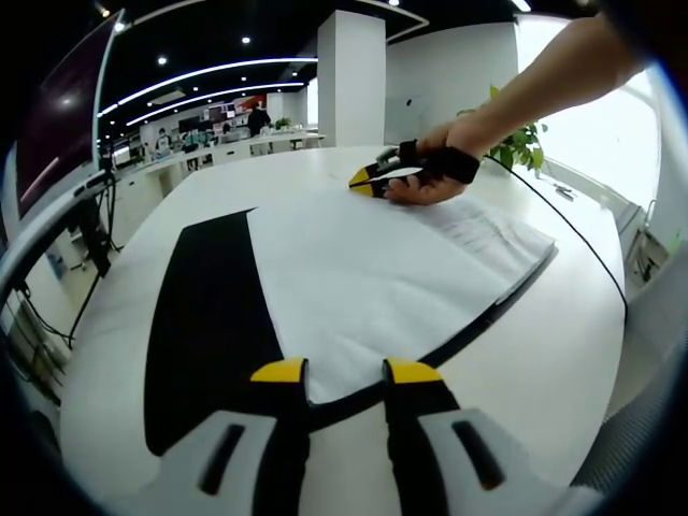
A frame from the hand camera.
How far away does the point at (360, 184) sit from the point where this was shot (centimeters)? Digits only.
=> 33.3
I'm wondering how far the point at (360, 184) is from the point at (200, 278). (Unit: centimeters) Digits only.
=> 25.7
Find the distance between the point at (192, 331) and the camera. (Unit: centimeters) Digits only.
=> 13.6
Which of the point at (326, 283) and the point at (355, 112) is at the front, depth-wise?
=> point at (326, 283)
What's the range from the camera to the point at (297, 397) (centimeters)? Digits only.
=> 7.6
